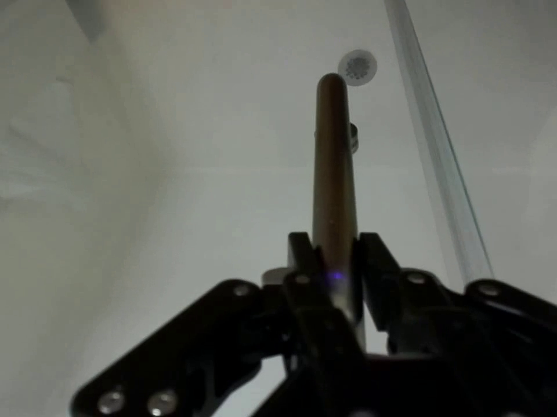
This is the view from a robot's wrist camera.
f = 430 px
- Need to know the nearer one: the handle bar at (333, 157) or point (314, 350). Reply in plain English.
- That would be point (314, 350).
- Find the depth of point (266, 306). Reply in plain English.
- Point (266, 306) sits about 12.2 cm away.
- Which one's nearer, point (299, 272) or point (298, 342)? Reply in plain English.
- That would be point (298, 342).
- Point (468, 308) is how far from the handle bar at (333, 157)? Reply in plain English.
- Somewhere around 10.1 cm.
